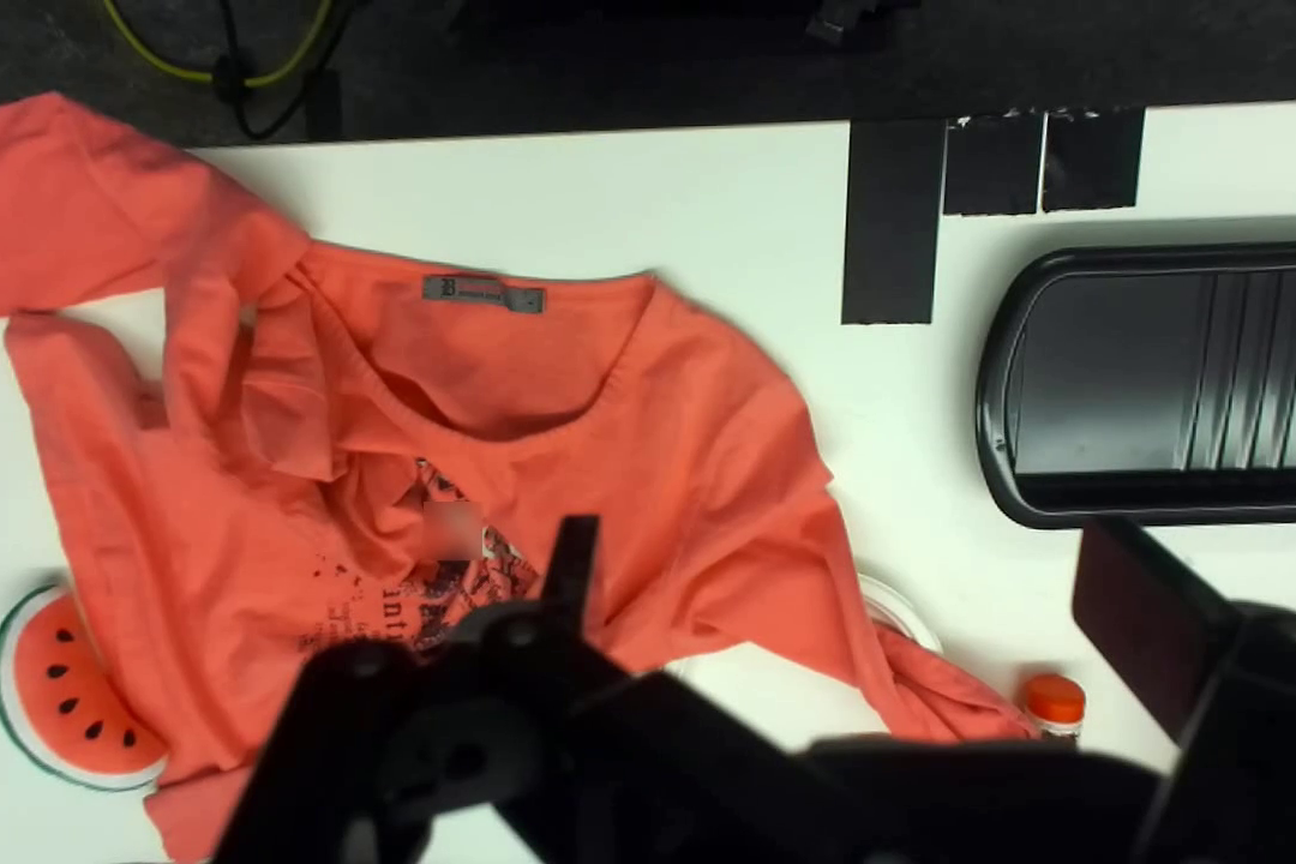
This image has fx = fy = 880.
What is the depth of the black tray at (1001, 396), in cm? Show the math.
True size: about 15.3 cm
Opposite edges: (1199, 245), (1207, 524)
Size in pixels = sqrt((1207 - 1199)^2 + (524 - 245)^2) = 279 px
Distance from the camera = focal length * true size / size in pixels = 880 * 15.3 / 279 = 48.3 cm
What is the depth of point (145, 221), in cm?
45.7
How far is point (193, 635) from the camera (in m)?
0.544
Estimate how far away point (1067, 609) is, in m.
0.533
